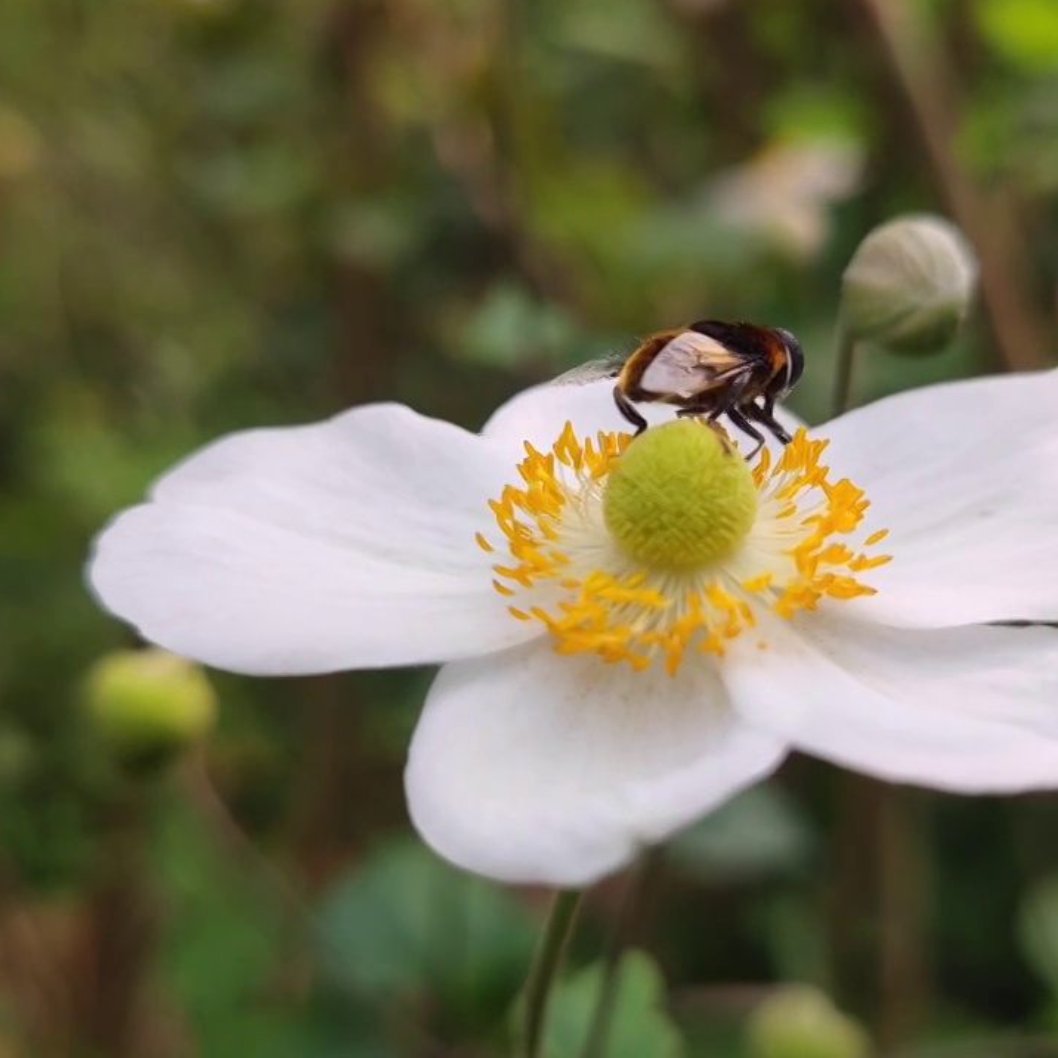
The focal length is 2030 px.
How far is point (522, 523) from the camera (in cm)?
12.3
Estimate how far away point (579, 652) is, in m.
0.11
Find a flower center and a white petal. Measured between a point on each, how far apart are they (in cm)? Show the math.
Flower center: at (673, 540), depth ≈ 12.0 cm
White petal: at (975, 714), depth ≈ 10.6 cm
Gap in the image plane ≈ 1.8 cm
Depth gap = 12.0 − 10.6 = 1.4 cm
Distance = √(gap in the image plane² + depth gap²) = √(1.8² + 1.4²) = 2.3 cm
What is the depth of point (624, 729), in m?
0.11
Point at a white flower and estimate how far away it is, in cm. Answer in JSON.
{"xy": [702, 644], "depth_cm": 11.3}
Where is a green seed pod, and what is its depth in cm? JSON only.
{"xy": [909, 285], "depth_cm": 12.6}
